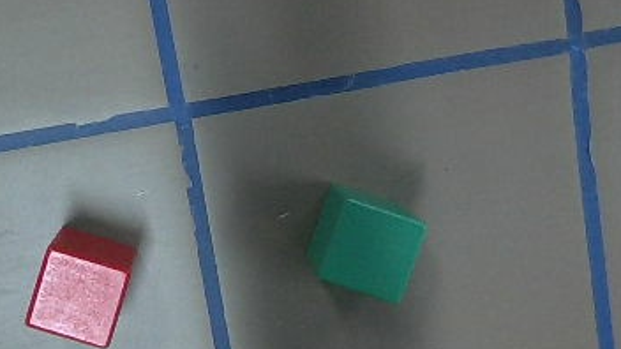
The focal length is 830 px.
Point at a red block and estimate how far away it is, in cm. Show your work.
Position in the image: (85, 272)
Edge pixels: (66, 337), (96, 236)
Apparent span = √((96 - 66)² + (337 - 236)²) = 105 px
Physical span ≈ 6.1 cm
Distance = focal length · physical span / apparent span = 830 · 6.1 / 105 = 48.2 cm
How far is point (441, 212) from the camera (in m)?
0.504
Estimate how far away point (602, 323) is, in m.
0.518
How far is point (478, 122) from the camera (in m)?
0.496
